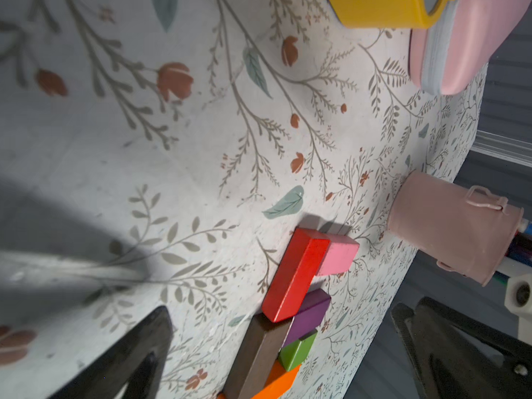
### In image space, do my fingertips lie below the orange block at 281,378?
Nope

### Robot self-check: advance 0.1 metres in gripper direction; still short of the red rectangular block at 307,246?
Nope

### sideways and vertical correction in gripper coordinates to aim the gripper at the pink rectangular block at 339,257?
0.037 metres to the right, 0.055 metres down

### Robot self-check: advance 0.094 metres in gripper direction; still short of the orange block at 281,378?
Nope

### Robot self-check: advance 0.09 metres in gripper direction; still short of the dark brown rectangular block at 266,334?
Nope

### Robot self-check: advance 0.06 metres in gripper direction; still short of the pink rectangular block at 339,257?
Yep

